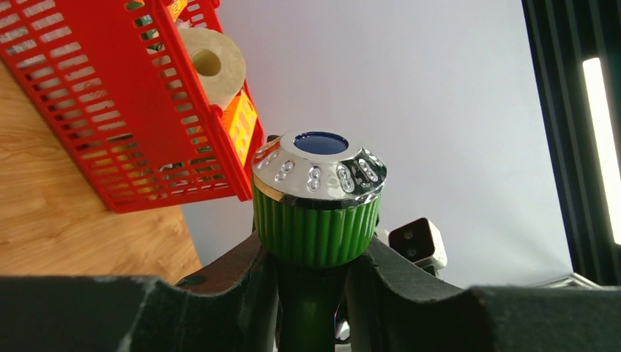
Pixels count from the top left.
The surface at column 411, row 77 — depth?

78.1 centimetres

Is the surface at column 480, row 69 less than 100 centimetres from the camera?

Yes

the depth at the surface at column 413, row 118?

79.7 centimetres

